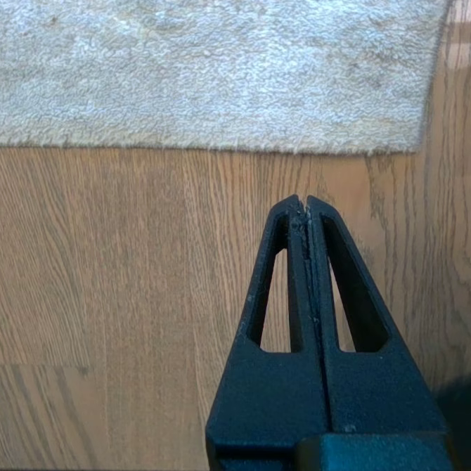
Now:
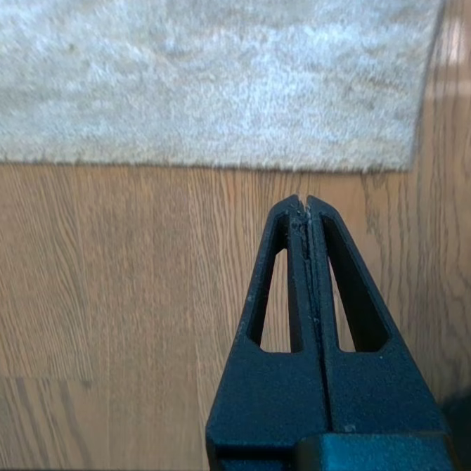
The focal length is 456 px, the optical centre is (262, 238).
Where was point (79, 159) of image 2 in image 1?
[66, 141]
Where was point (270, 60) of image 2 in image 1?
[269, 33]
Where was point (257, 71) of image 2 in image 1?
[255, 46]
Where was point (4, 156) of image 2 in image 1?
out of view
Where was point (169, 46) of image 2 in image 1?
[159, 19]
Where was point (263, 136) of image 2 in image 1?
[262, 116]
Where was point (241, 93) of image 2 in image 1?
[238, 70]
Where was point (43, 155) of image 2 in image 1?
[29, 137]
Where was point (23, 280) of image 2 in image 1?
[14, 267]
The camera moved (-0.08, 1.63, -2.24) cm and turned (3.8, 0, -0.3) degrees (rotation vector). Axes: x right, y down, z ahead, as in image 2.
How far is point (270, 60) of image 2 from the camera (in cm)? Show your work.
In image 1: (269, 33)
Lens distortion: small
Without the rotation = (269, 33) rotated by (-3.8, 0, 0.3) degrees = (270, 68)
Shift in y = 68 - 60 = 8 px, too small to triangulate
Depth by eye: about 43.2 cm
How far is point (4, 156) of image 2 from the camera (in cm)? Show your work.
In image 1: out of view, so can't triangulate
Depth by eye: about 48.0 cm
